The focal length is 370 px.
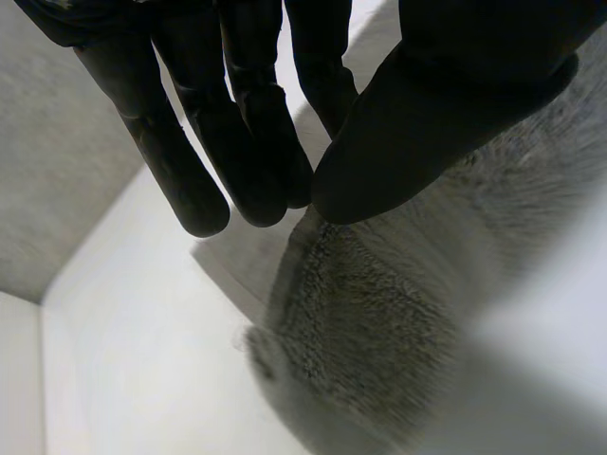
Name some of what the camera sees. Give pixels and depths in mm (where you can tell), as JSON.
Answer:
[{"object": "towel", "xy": [370, 322]}, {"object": "desk", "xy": [123, 341], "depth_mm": 488}]

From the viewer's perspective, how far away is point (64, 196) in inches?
25.67

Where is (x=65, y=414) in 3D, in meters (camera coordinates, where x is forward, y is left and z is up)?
(0.471, 0.304, -0.235)

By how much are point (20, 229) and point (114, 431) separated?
413 millimetres

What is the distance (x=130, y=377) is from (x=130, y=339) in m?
0.051

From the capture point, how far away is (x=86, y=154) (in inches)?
25.56

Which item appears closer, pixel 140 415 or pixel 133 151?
pixel 140 415

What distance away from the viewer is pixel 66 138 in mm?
625

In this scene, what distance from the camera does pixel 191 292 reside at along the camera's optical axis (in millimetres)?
480

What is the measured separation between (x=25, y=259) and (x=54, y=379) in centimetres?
25.5

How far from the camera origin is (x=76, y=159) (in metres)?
0.644

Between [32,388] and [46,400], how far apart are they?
1.42 inches

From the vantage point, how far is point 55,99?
598mm

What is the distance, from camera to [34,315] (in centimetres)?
61.8

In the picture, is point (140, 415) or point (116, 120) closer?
point (140, 415)

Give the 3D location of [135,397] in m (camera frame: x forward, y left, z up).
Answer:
(0.436, 0.200, -0.197)

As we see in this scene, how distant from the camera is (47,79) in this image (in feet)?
1.916
